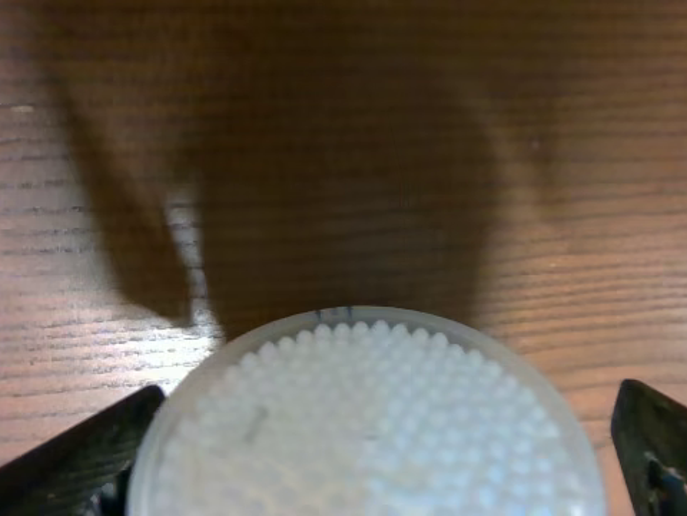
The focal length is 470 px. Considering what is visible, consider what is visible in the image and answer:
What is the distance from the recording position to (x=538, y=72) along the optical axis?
0.101 metres

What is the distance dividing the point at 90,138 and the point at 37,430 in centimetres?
7.8

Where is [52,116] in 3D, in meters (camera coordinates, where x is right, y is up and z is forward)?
(-0.055, 0.027, 0.093)

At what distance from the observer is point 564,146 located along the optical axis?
109mm

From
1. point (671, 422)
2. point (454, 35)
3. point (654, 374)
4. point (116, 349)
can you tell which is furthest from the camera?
point (654, 374)

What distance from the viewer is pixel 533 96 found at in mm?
103

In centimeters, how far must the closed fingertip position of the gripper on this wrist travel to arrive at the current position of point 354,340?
1.8

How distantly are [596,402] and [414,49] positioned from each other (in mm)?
130

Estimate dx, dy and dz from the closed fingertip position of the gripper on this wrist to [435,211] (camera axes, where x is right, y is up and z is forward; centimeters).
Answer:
(1.5, 4.6, 1.8)

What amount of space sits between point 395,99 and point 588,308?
0.086 m

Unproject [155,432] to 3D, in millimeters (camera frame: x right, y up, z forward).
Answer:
(-36, -34, 93)

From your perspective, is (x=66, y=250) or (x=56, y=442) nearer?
(x=56, y=442)

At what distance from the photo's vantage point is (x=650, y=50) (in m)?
0.101

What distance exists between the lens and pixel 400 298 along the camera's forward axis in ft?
0.399

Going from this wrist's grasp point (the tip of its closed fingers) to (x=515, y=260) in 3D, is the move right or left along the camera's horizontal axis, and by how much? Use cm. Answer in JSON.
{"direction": "right", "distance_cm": 3.8}

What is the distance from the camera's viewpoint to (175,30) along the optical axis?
0.089 m

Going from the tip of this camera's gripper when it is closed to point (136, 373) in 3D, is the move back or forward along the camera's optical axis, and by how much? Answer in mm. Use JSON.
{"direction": "forward", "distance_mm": 26}

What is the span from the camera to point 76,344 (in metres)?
0.115

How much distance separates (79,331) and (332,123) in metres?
0.076

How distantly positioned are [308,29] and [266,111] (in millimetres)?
18

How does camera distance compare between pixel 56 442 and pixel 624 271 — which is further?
pixel 624 271

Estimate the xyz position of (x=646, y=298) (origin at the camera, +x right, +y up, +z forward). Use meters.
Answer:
(0.093, -0.013, 0.134)

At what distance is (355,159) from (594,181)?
6.3 cm

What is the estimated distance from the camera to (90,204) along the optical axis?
0.101 metres

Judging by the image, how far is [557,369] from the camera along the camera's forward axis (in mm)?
142

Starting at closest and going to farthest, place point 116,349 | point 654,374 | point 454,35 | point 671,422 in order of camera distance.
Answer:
point 671,422 < point 454,35 < point 116,349 < point 654,374

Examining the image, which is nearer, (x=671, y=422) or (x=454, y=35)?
(x=671, y=422)
